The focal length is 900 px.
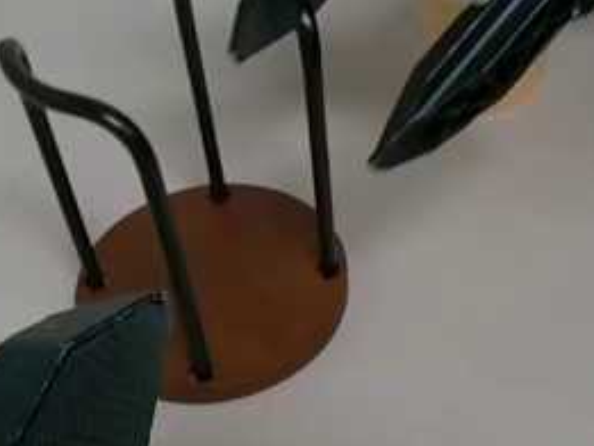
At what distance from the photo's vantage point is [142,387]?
0.095m

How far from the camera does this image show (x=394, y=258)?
1.169 feet

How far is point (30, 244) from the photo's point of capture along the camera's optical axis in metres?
0.382

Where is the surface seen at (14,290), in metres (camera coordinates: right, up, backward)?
(-0.112, -0.027, -0.366)

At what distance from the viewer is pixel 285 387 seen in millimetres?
321

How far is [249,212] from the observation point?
378 mm

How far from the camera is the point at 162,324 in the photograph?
0.339 feet

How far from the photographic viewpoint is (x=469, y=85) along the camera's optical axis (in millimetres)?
266

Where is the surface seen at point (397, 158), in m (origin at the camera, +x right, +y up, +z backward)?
(0.030, 0.019, -0.269)

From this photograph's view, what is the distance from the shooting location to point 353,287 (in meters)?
0.349

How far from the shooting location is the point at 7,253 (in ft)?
1.250
